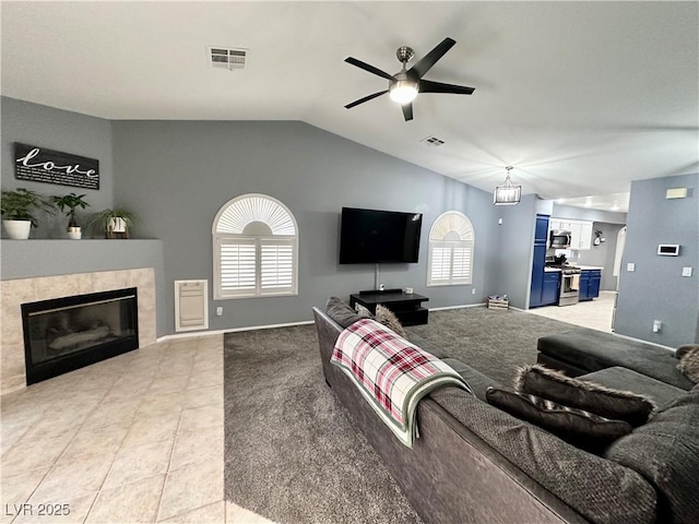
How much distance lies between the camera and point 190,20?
2184 mm

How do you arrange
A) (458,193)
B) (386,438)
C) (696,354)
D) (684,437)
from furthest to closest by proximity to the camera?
(458,193)
(696,354)
(386,438)
(684,437)

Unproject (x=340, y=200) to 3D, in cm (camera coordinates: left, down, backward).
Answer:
(16, -109, -518)

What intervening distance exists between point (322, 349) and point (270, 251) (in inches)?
94.8

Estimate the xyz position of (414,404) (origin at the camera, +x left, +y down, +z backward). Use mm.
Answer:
(-295, 647, -1337)

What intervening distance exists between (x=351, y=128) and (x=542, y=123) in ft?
8.56

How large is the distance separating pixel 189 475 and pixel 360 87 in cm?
397

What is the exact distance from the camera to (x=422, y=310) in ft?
17.1

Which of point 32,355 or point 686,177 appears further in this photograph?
point 686,177

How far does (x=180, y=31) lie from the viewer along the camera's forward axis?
229cm

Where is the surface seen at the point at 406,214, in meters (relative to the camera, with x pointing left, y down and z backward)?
(-1.07, -0.88, -5.48)

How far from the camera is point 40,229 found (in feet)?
10.9

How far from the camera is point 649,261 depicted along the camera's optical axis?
4.57m

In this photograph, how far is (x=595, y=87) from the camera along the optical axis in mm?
2711

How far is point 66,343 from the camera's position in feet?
10.5

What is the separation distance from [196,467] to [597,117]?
4844 mm

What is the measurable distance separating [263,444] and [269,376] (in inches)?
42.6

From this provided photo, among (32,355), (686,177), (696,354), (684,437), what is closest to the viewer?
(684,437)

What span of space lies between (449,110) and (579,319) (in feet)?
17.0

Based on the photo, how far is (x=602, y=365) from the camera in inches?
104

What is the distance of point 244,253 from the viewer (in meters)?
4.59

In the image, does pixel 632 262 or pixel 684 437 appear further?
pixel 632 262

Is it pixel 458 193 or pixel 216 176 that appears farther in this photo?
pixel 458 193
